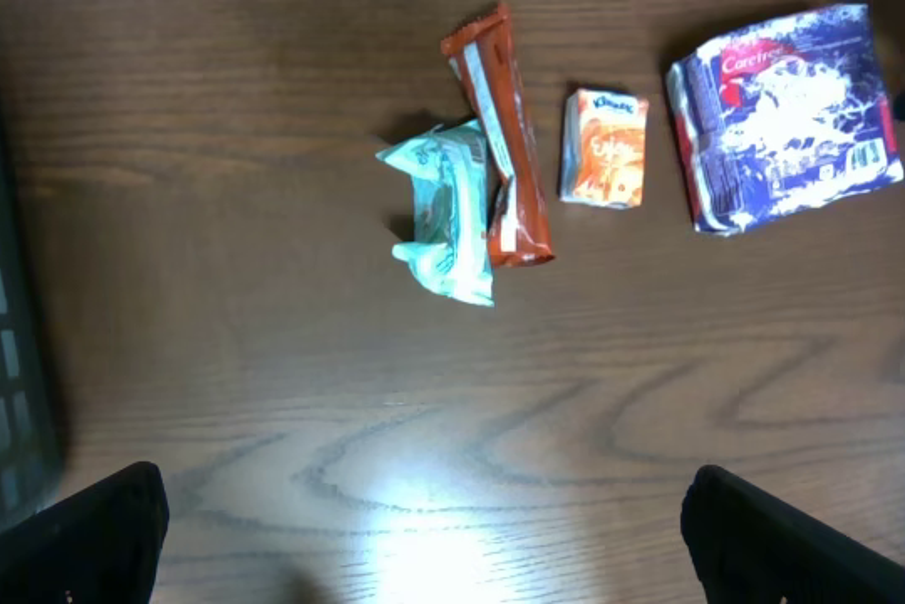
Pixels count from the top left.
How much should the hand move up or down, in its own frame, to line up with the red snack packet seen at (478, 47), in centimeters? up: 6.6 cm
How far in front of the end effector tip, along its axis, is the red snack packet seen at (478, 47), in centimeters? 33.2 cm
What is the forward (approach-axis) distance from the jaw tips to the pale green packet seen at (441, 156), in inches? 10.6 in
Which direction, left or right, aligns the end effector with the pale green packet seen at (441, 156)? right
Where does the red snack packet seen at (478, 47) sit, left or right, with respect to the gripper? right
